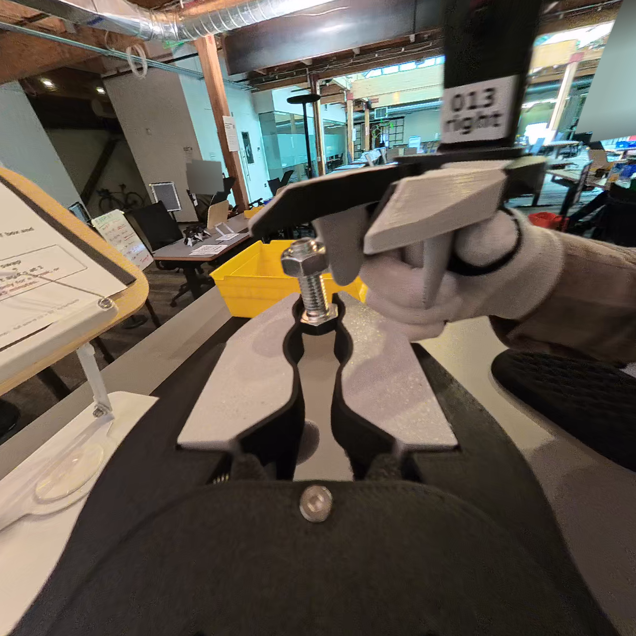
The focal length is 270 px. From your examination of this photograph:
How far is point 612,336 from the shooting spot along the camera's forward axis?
19.8 cm

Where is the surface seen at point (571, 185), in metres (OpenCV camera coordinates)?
(3.185, -1.656, 3.348)

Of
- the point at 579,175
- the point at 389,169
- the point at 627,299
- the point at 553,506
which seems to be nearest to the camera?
the point at 389,169

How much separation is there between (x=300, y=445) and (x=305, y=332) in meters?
0.216

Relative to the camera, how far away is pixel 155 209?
2915 mm

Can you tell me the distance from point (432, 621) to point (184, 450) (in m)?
0.054

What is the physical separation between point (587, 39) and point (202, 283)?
8.073 m

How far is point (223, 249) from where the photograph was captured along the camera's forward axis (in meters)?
2.369

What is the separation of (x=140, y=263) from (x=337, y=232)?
1745 millimetres

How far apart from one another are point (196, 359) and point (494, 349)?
0.490m

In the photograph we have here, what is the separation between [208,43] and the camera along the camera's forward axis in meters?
3.400

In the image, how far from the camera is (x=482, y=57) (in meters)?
0.142

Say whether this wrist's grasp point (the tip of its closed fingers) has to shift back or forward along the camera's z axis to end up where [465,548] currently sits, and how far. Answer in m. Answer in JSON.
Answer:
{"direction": "back", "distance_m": 0.099}

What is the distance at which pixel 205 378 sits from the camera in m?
0.079

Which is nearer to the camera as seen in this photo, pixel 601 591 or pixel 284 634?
pixel 284 634

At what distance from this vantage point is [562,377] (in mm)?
331

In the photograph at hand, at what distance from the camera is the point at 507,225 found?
0.128 metres

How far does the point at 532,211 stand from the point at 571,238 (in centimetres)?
618.7

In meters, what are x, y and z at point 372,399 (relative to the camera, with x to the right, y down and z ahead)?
(0.015, 0.022, 0.073)

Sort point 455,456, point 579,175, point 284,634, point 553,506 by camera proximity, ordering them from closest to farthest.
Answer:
1. point 284,634
2. point 455,456
3. point 553,506
4. point 579,175

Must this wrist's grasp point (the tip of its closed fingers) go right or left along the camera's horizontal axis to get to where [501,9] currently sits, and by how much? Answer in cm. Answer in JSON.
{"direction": "right", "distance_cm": 8.8}

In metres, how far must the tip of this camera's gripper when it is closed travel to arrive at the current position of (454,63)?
0.154

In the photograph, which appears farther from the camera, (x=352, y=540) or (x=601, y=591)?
(x=601, y=591)

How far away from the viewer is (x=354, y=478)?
0.274 m

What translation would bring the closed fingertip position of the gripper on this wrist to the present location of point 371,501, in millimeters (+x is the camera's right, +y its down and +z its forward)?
(10, 44, -93)

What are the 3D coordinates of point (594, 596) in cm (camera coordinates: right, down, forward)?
(19.8, 19.9, 19.1)

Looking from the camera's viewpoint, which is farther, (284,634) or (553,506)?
(553,506)
